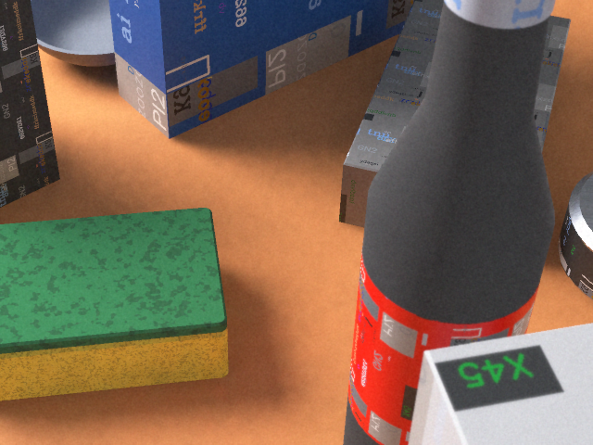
the spot at x=386, y=36 vs the spot at x=562, y=181 nearer: spot at x=562, y=181
sensor-to-spot at x=257, y=90 distance (millimetres): 600
the spot at x=549, y=148/the spot at x=431, y=145 farther from lens: spot at x=549, y=148
the spot at x=398, y=203 vs the spot at x=309, y=62 farther: spot at x=309, y=62
d(the spot at x=257, y=90, the spot at x=386, y=36) (millimetres): 102
